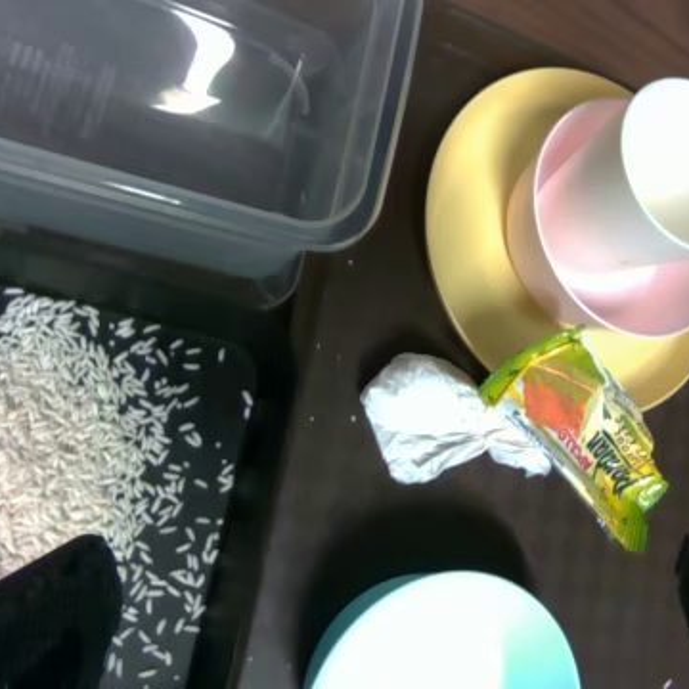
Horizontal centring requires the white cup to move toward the left.
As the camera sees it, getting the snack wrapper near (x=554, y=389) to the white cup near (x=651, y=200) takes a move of 3.8 cm right, 8.2 cm up and 1.3 cm back.
